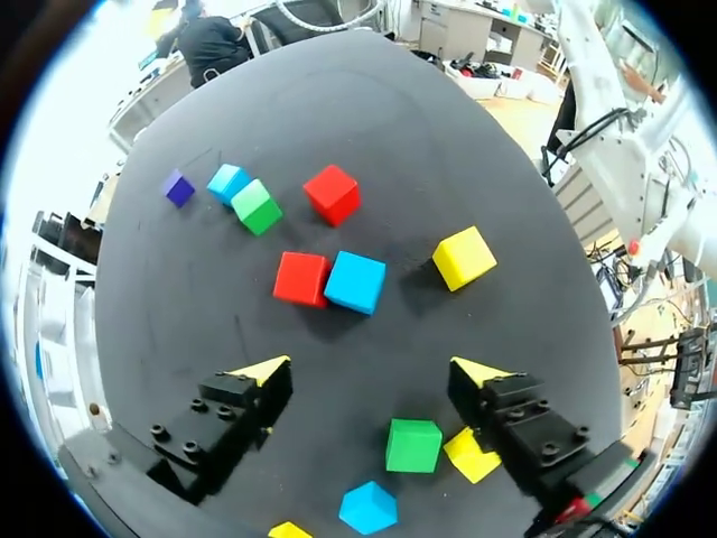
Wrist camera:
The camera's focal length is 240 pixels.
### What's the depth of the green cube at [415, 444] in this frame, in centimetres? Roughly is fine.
Close to 11 centimetres.

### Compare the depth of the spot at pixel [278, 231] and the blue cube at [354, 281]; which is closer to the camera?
That would be the blue cube at [354, 281].

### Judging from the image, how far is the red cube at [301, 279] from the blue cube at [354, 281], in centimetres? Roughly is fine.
It's about 3 centimetres.

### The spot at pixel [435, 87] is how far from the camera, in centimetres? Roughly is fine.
I'd say 24 centimetres.

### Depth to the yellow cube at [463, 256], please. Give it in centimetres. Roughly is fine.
Depth: 14 centimetres.

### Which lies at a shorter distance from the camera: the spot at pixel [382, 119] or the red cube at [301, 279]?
That's the red cube at [301, 279].

